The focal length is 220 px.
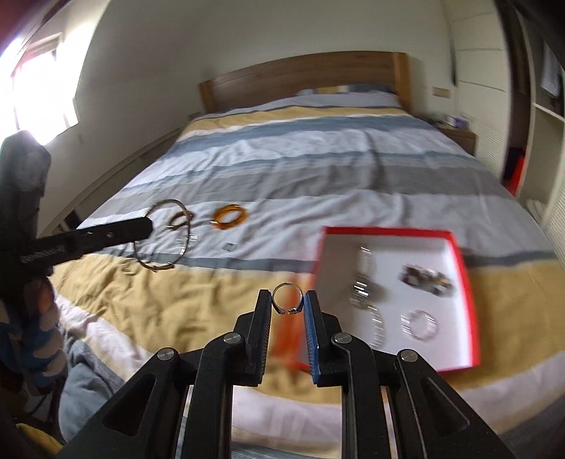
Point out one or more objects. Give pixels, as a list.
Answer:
- small silver ring (287,286)
- bright window (35,88)

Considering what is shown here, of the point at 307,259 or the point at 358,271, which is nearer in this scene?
the point at 358,271

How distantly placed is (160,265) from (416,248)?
463 millimetres

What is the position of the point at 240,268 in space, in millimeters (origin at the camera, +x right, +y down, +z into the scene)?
(-76, 45, 342)

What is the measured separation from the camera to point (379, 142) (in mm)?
660

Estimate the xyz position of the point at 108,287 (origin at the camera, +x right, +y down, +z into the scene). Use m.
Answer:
(-0.394, 0.103, 0.351)

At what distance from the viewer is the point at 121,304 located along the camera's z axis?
309 mm

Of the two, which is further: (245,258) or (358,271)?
(245,258)

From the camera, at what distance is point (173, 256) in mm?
395

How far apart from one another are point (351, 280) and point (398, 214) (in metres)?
0.16

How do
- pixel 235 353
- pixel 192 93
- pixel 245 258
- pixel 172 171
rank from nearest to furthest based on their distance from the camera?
pixel 235 353, pixel 245 258, pixel 172 171, pixel 192 93

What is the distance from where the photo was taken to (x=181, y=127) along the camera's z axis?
194.0cm

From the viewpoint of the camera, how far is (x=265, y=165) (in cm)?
65.8

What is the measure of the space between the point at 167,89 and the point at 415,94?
94.79 inches

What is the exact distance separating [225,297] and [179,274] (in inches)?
4.63

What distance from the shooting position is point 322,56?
49.27 inches

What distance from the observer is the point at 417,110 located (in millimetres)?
1384

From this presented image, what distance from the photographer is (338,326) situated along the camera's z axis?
88mm
